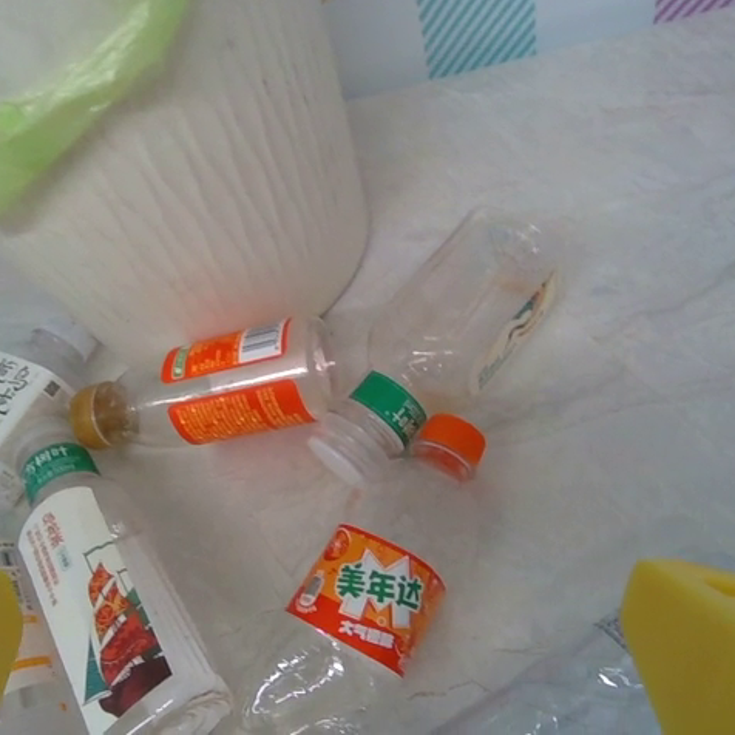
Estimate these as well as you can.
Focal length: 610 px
**Question:** If only the white-labelled bottle @ (141, 677) can be moved, which way, right or left, should it go in the camera image to line up with the gripper?
**Answer:** right

**Question:** Which side, right or left, should the arm veer to avoid clipping the white-labelled bottle @ (141, 677)?
**Answer:** right

